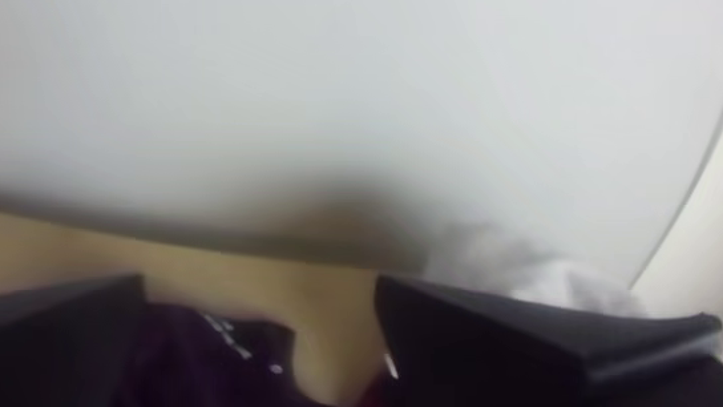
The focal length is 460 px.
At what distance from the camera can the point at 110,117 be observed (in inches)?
20.65

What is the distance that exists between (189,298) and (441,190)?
1.159 feet

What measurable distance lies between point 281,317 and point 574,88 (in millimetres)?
444

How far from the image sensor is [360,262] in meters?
0.70

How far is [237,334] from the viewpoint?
38.9cm

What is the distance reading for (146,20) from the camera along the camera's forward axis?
0.45 metres

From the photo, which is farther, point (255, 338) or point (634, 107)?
point (634, 107)

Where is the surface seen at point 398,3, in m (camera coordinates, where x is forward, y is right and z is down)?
(0.454, 0.046, -0.210)

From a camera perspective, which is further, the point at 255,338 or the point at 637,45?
the point at 637,45

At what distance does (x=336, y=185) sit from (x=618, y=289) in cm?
37.9

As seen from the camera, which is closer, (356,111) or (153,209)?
(356,111)

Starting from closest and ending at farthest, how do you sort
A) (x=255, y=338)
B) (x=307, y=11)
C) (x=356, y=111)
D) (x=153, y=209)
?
1. (x=255, y=338)
2. (x=307, y=11)
3. (x=356, y=111)
4. (x=153, y=209)

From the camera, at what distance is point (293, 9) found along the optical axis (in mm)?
454

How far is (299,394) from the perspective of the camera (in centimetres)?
35.6

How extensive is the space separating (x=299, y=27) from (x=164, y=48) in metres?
0.16

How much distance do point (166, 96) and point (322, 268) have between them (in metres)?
0.28

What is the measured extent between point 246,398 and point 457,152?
39.5cm

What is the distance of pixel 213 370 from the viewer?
0.32 metres

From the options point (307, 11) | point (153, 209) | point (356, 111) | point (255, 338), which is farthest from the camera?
point (153, 209)

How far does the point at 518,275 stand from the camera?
347mm

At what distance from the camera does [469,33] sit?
479 millimetres

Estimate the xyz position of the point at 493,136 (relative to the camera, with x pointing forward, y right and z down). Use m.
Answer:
(0.566, 0.172, -0.082)

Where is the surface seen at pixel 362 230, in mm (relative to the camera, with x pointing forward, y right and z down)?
(660, 1, 39)
